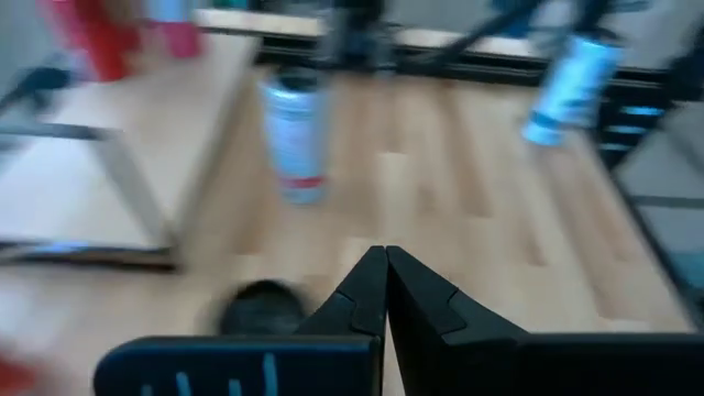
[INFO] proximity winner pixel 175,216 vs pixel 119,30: pixel 175,216
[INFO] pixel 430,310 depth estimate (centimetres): 6.6
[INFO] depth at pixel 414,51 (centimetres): 63.3
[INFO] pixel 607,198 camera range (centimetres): 46.8
